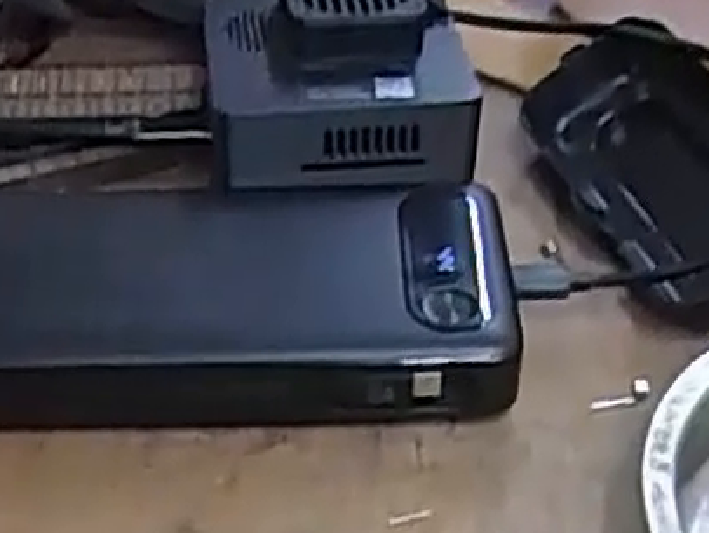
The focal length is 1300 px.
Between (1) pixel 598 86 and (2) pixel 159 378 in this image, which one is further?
(1) pixel 598 86

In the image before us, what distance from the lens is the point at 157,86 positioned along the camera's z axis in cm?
41.4

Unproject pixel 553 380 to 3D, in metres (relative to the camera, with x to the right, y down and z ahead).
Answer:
(0.050, 0.029, 0.334)

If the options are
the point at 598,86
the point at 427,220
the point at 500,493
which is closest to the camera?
the point at 500,493

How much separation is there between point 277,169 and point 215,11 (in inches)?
2.35

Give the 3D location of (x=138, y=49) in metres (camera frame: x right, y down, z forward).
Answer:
(-0.074, -0.075, 0.445)

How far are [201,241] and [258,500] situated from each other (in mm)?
72

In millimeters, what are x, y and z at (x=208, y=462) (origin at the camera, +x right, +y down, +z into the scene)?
(-36, 48, 318)

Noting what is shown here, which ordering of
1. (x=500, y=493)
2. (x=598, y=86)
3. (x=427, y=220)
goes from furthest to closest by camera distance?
1. (x=598, y=86)
2. (x=427, y=220)
3. (x=500, y=493)

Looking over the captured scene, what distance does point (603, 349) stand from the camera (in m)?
0.344

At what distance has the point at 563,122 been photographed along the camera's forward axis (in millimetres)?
405

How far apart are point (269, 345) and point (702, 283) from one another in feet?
0.367

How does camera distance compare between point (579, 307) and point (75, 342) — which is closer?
point (75, 342)

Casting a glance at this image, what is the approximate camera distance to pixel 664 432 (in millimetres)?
289

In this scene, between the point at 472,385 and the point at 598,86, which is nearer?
the point at 472,385

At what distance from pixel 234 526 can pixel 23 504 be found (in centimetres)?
5.1

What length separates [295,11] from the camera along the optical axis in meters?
0.365

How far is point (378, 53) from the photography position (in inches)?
14.47

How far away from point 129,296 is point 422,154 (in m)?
0.093

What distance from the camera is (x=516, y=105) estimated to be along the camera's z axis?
417mm

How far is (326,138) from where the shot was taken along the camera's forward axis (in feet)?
1.166

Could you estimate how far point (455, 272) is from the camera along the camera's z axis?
1.079 feet

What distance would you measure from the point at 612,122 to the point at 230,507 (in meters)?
0.178
